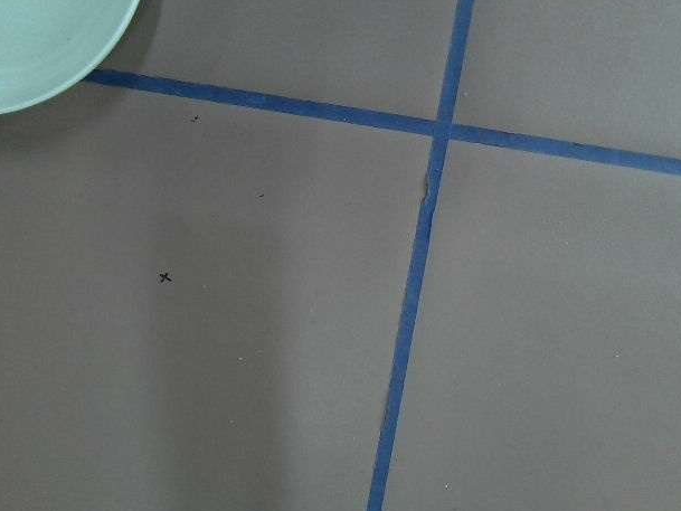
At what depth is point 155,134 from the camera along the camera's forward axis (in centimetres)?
34.3

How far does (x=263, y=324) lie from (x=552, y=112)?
24.1cm

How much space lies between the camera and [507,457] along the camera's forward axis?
36.7 cm

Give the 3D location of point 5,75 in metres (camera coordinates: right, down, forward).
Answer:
(-0.210, -0.113, 0.320)

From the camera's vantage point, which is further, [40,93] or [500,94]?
[500,94]

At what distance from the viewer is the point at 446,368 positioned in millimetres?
361

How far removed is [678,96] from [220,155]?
30.6 centimetres

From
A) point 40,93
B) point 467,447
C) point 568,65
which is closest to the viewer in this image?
point 40,93

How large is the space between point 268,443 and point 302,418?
30 millimetres

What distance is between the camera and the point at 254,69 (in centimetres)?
33.9

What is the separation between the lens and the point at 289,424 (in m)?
0.36

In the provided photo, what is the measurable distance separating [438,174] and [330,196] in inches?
2.91

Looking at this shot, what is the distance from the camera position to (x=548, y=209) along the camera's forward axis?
349 mm

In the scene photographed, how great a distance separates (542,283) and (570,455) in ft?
0.41

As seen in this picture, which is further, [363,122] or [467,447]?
[467,447]

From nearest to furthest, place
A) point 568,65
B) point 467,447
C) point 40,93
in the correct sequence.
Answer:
point 40,93, point 568,65, point 467,447

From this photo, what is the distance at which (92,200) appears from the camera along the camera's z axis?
347 millimetres

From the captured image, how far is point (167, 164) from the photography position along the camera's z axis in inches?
13.58

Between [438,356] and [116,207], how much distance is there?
0.797 feet

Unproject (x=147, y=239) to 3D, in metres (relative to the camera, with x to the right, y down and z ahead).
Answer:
(-0.132, -0.011, 0.350)

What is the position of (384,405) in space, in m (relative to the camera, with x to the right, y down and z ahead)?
(0.031, 0.106, 0.363)

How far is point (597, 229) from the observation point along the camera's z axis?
0.35 meters
